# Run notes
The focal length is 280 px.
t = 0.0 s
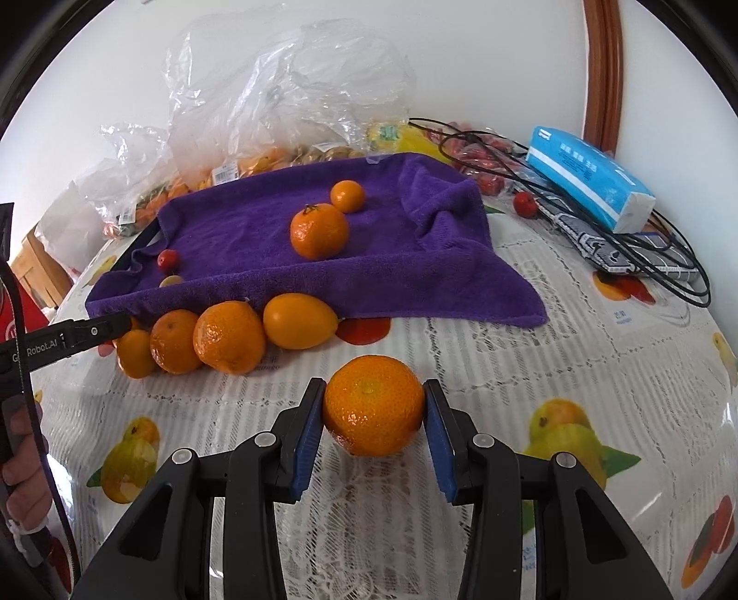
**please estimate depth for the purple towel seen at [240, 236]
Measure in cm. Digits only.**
25.1

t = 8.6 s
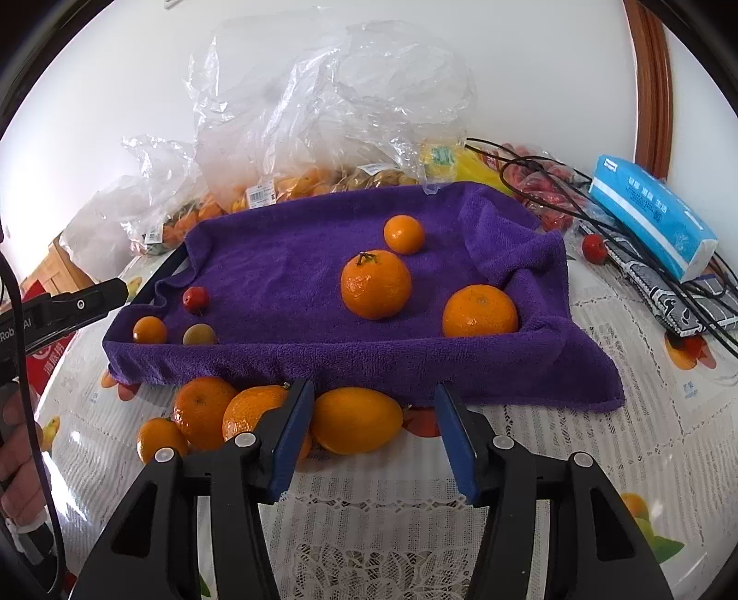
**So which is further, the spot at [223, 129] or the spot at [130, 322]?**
spot at [223, 129]

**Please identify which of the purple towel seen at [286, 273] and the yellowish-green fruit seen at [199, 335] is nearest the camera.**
yellowish-green fruit

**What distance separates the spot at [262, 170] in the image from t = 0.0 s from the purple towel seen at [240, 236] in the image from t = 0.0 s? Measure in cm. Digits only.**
15.2

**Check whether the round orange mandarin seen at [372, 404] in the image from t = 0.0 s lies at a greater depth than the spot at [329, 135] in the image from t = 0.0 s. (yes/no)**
No

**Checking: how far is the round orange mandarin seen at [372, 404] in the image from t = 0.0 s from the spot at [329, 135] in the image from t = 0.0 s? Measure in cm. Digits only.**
37.3

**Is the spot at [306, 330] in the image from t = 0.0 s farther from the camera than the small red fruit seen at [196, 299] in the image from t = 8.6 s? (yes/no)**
No

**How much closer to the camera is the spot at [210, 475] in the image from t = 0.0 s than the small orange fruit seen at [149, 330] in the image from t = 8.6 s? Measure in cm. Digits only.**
11.1

